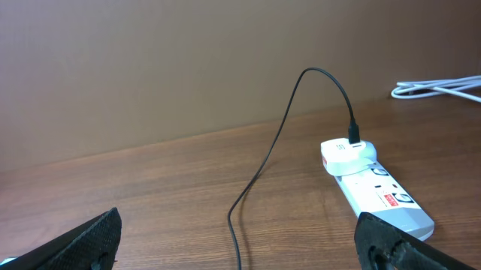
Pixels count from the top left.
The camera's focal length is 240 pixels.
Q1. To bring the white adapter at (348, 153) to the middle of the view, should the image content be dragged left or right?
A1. left

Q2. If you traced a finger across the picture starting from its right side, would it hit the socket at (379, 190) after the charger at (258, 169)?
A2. no

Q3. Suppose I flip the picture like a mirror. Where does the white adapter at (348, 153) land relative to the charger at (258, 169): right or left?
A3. left

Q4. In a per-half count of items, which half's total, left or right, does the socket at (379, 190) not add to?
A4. left

